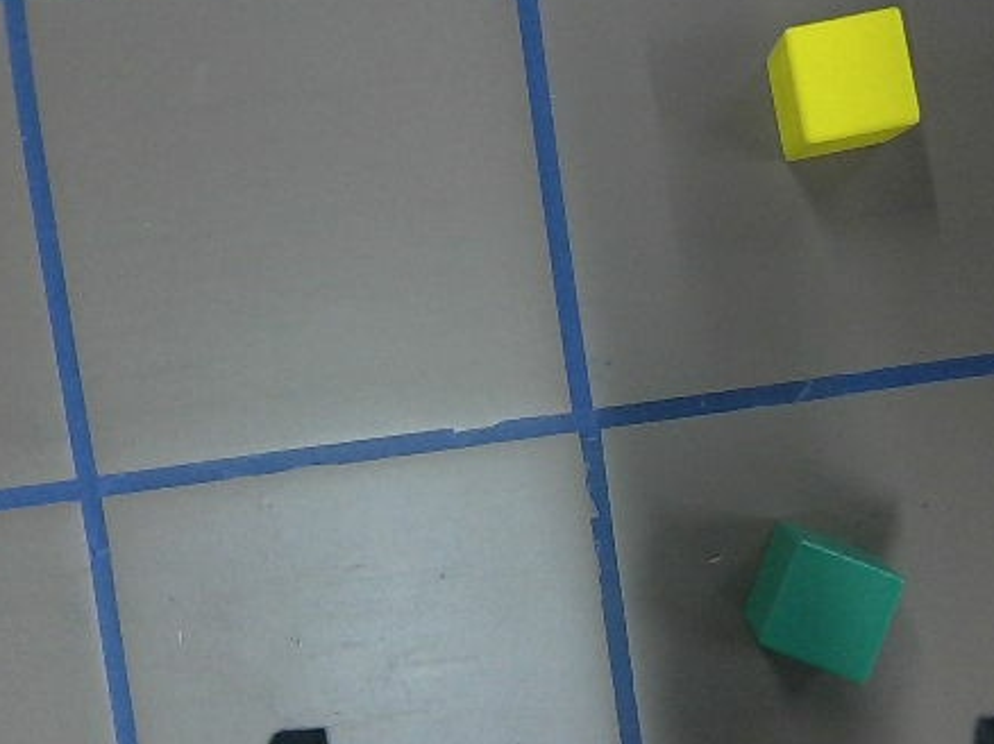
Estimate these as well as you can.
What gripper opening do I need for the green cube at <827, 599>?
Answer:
2.4 inches
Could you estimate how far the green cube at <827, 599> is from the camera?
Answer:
17.5 inches
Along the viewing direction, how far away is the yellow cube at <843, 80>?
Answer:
17.2 inches
